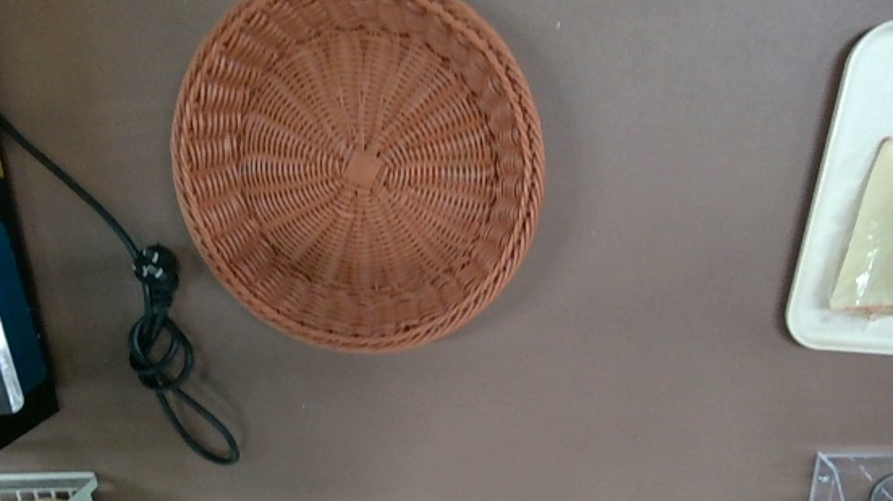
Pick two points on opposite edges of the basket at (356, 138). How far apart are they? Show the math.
True size ≈ 28.8 cm
Edge pixels: (173, 158), (542, 158)
Size in the image = 542 - 173 = 369 px
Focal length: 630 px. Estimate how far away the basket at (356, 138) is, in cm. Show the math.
Distance from the camera = focal length · true size / size in the image = 630 · 28.8 / 369 = 49.2 cm
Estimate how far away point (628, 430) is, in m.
0.602
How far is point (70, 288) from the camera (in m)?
0.588
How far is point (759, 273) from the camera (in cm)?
54.5
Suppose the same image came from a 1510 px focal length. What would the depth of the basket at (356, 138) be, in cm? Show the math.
Distance from the camera = focal length · true size / size in the image = 1510 · 28.8 / 369 = 117.9 cm
